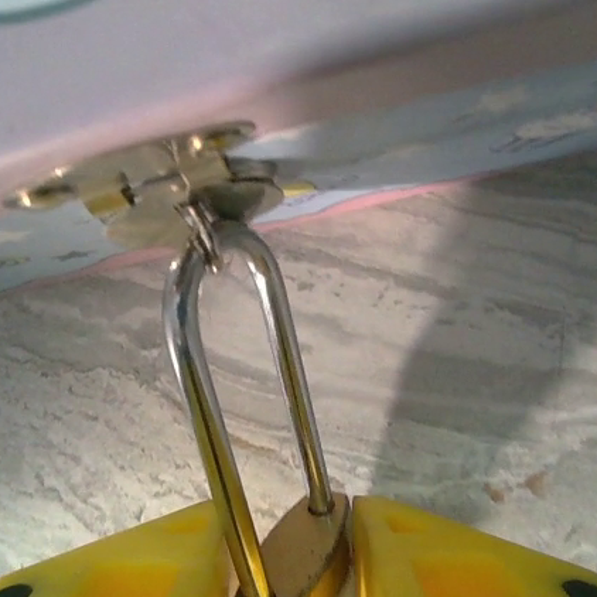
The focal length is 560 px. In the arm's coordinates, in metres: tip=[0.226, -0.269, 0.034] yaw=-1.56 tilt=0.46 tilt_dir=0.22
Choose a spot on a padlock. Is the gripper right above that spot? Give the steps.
Padlock: pixel (296, 582)
Going straight down, the gripper lands at: (290, 529)
Error right in the picture ~ 0.002 m
Error up in the picture ~ -0.004 m
Picture right, in the arm's axes = (cos(yaw), sin(yaw)) = (cos(-1.56), sin(-1.56)) = (0.011, -1.000)
Picture up, in the arm's axes = (-sin(yaw), cos(yaw)) = (1.000, 0.011)
Move = error right * picture right + error up * picture up = 0.002 * (0.011, -1.000) + (-0.004) * (1.000, 0.011) = (-0.004, -0.002) m
Goal = tip + move = (0.226, -0.269) + (-0.004, -0.002) = (0.222, -0.271) m
Length of the move = sqrt((-0.004)**2 + (-0.002)**2) = 0.004 m
Lined up (within 0.02 m)? 0.004 < 0.02, so yes
